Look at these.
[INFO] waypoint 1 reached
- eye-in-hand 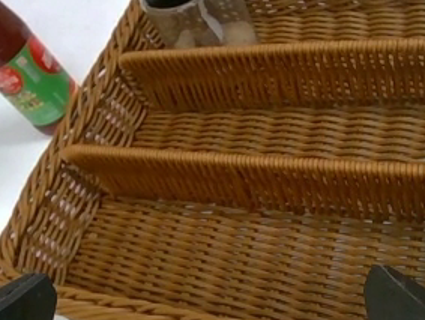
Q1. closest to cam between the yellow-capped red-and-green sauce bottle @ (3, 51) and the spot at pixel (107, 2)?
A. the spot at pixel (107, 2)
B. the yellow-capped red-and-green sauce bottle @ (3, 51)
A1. B

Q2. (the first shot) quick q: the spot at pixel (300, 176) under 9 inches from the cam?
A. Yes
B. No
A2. B

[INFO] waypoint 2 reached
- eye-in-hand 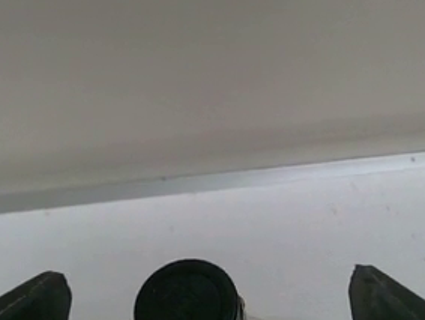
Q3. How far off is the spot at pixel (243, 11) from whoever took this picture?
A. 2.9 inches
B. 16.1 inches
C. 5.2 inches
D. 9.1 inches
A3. B

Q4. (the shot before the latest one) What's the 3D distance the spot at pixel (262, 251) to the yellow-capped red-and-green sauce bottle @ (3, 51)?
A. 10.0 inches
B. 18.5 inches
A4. A

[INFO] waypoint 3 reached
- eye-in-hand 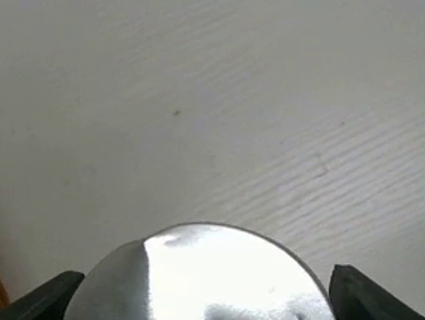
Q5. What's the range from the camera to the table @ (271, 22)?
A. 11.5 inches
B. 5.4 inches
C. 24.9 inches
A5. A

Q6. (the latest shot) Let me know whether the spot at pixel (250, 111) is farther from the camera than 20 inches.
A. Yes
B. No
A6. B

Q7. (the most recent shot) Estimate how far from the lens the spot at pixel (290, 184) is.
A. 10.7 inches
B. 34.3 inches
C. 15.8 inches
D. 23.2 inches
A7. A

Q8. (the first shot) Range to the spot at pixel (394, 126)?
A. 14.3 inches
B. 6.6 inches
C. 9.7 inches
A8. A

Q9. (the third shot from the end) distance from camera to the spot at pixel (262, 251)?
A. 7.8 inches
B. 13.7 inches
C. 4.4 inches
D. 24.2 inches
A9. B

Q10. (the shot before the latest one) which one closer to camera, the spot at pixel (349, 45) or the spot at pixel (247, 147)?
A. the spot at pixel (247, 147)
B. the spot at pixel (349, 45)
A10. B

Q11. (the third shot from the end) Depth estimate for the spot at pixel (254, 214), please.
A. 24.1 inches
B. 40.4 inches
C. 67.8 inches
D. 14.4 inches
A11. D

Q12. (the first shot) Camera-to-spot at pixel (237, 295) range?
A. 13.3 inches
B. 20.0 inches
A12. A

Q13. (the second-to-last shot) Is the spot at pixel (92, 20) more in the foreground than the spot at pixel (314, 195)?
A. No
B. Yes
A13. B

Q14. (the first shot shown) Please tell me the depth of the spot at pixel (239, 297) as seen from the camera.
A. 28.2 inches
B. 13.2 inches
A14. B

